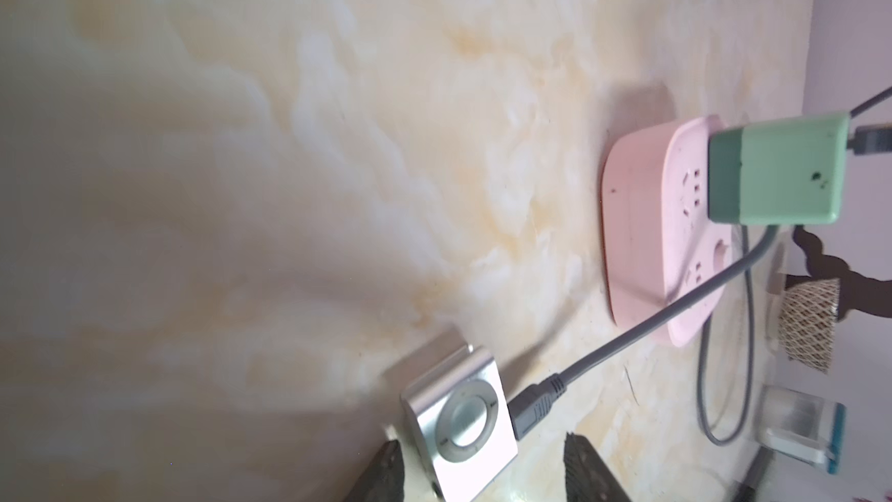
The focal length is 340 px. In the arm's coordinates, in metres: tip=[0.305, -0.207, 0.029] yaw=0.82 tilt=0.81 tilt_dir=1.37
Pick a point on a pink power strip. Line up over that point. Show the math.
Pink power strip: at (667, 247)
Where the gripper would land: (465, 450)
Gap right in the image ≈ 0.092 m
Gap up in the image ≈ 0.053 m
Image right, in the arm's axes = (cos(yaw), sin(yaw)) = (cos(0.82), sin(0.82)) = (0.682, 0.731)
Image up, in the arm's axes = (-sin(yaw), cos(yaw)) = (-0.731, 0.682)
Move = gap right × image right + gap up × image up = 0.092 × (0.682, 0.731) + 0.053 × (-0.731, 0.682) = (0.024, 0.103) m
Goal = tip + move = (0.305, -0.207) + (0.024, 0.103) = (0.329, -0.104) m
Length of the move = √(0.024² + 0.103²) = 0.106 m
Lined up to begin with (within 0.02 m)? 0.106 ≥ 0.02, so no
